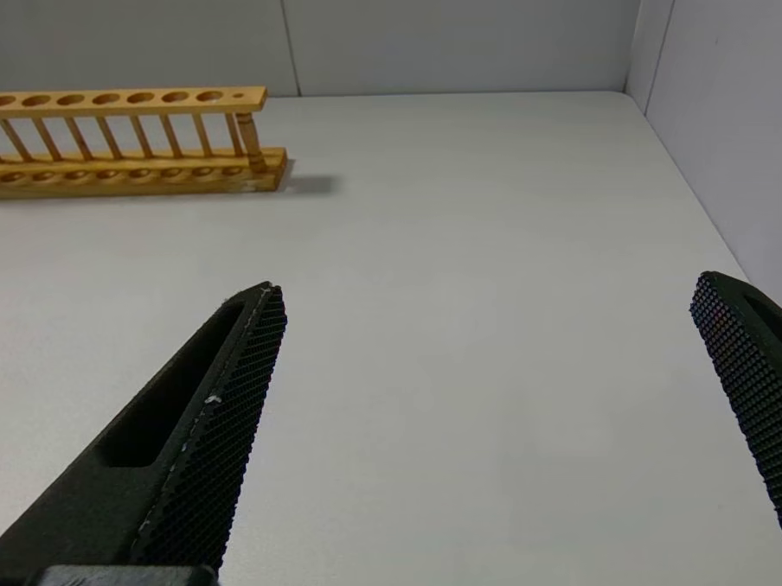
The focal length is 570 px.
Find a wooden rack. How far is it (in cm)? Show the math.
Position in the image: (239, 167)
Edge pixels: (85, 91), (87, 195)
Apparent span = sqrt((87 - 85)**2 + (195 - 91)**2) = 104 px
Actual span ~ 9.0 cm
Distance from the camera = focal length * actual span / apparent span = 570 * 9.0 / 104 = 49.3 cm
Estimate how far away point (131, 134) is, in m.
0.597
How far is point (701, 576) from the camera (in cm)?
23.1
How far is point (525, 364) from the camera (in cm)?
33.5
